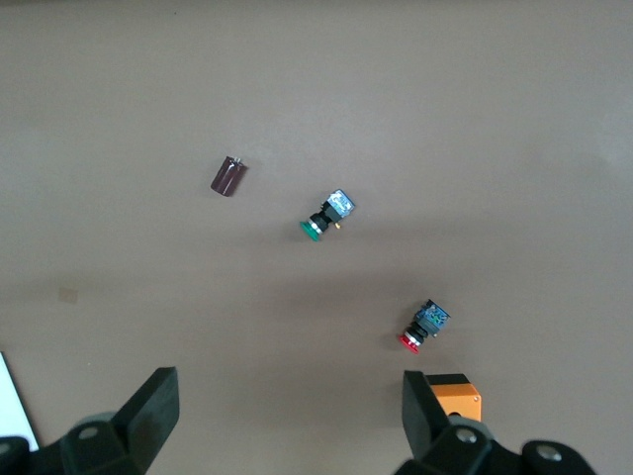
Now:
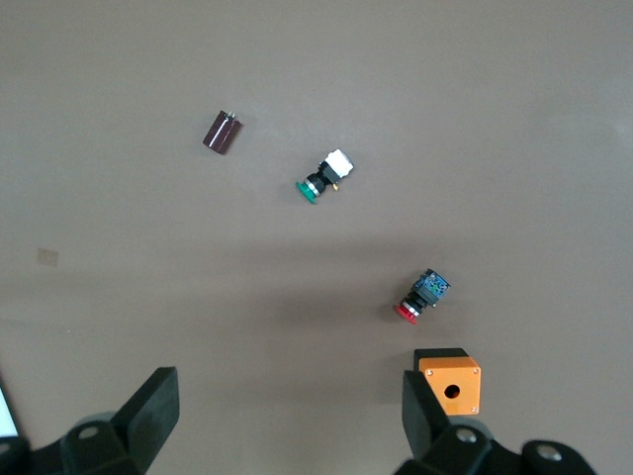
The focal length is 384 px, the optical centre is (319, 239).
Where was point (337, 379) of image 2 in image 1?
[344, 405]
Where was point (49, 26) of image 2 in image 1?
[65, 81]
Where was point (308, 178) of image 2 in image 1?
[311, 218]
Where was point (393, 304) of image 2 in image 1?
[395, 333]
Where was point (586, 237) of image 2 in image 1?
[581, 266]
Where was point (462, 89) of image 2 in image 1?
[457, 128]
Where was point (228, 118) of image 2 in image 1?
[234, 163]
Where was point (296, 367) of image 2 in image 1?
[304, 394]
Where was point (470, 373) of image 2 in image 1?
[471, 401]
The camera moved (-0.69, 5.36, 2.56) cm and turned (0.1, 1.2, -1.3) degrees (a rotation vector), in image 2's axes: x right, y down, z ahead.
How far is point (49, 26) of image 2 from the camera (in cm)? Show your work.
Same point in image 1: (65, 81)
Lens distortion: small
With the camera's turn undone = (65, 81) rotated by (-0.1, -1.2, 1.3) degrees = (57, 74)
Parallax in y = 74 - 26 = 48 px
Pixels from centre = 74 - 239 = -165 px
Depth = (focal length × move down - pixels from centre × move ahead) / parallax = (384 × 5.36 - (-165) × 2.56) / 48 = (2058.24 - (-422.4)) / 48 = 2480.64 / 48 = 51.7 cm
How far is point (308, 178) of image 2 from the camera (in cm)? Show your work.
Same point in image 1: (311, 218)
Lens distortion: small
With the camera's turn undone = (311, 218) rotated by (-0.1, -1.2, 1.3) degrees = (303, 218)
Parallax in y = 218 - 178 = 40 px
Pixels from centre = 218 - 239 = -21 px
Depth = (focal length × move down - pixels from centre × move ahead) / parallax = (384 × 5.36 - (-21) × 2.56) / 40 = (2058.24 - (-53.76)) / 40 = 2112 / 40 = 52.8 cm
